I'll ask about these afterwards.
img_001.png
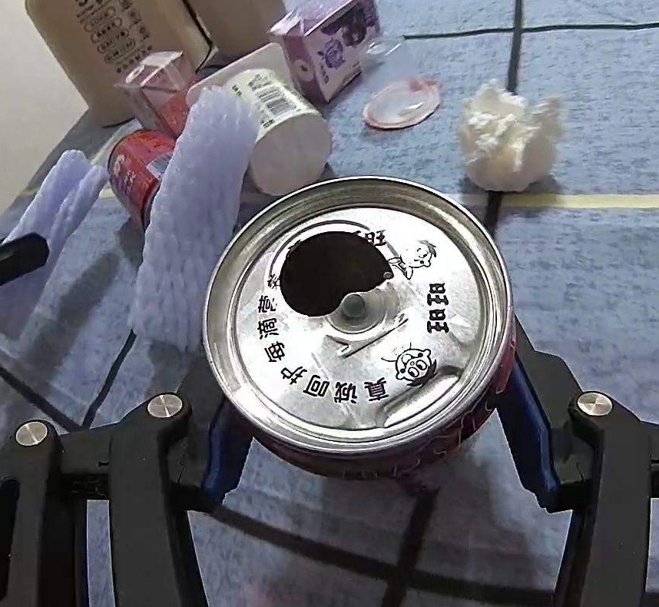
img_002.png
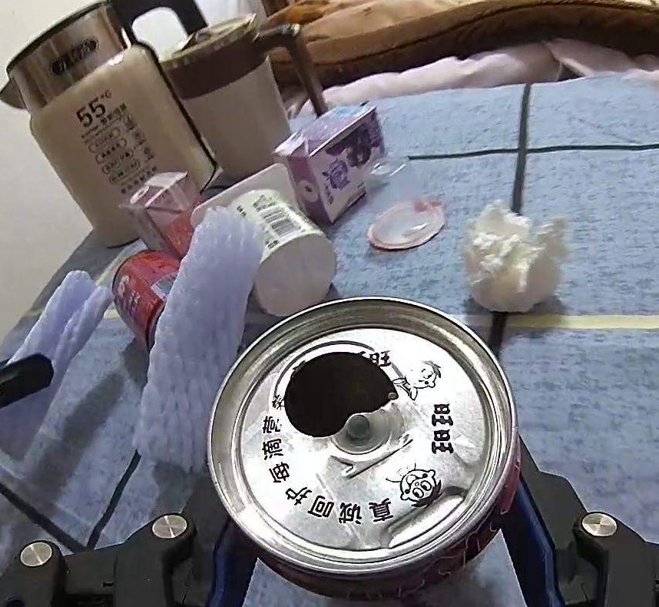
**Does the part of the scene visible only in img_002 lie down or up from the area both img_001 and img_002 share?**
up

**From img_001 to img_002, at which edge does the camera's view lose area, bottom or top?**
bottom

